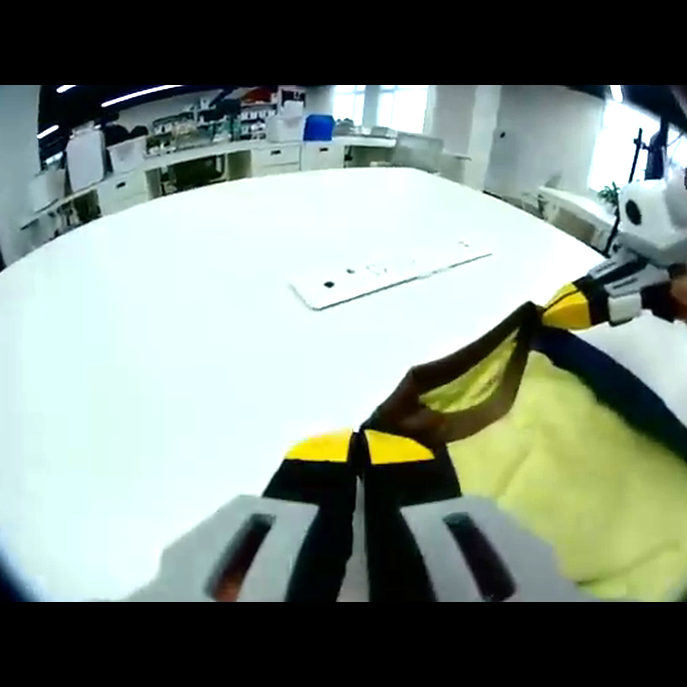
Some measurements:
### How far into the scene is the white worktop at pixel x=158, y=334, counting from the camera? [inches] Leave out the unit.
8.2

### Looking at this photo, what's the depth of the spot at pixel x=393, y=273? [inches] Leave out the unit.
11.6

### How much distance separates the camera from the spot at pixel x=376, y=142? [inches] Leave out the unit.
84.6

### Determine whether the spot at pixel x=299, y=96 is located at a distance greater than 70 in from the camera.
Yes.

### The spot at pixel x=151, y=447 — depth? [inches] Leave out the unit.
5.4

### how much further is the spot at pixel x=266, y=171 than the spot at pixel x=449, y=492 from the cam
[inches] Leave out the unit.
65.2

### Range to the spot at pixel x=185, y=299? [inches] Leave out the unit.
9.7

